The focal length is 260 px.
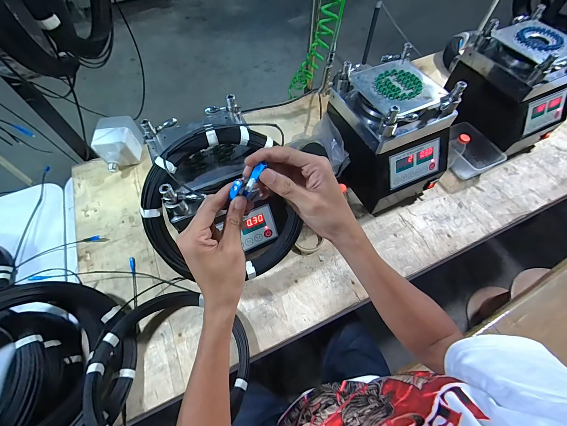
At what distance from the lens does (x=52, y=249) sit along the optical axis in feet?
2.335

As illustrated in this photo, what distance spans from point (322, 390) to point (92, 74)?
2.642 metres

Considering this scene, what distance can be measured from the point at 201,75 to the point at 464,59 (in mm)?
2286

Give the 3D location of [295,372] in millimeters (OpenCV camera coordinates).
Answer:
(53, 718, 1153)

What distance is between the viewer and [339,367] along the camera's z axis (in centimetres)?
58.5

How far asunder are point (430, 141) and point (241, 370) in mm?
667

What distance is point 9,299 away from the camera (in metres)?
0.453

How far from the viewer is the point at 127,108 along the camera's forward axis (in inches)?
93.19

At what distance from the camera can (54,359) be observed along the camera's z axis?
49.8cm

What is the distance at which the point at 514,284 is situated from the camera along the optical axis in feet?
3.603

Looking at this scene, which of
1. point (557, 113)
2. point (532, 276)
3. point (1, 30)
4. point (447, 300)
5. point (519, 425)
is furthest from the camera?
point (447, 300)

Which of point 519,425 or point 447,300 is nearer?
point 519,425

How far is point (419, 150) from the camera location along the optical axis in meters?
0.623

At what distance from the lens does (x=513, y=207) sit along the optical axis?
2.395ft

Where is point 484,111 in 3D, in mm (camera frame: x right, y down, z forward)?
(663, -333, 840)

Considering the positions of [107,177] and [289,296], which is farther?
[107,177]

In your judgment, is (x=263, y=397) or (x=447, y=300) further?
(x=447, y=300)

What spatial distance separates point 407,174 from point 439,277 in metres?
1.000

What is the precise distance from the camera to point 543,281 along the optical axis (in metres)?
0.805

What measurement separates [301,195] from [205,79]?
2565 mm

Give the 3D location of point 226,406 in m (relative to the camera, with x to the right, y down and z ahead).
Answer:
(-0.071, 0.241, 0.318)

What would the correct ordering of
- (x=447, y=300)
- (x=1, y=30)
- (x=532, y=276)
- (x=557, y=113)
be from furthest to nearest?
(x=447, y=300) → (x=532, y=276) → (x=557, y=113) → (x=1, y=30)

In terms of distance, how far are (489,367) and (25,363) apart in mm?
710
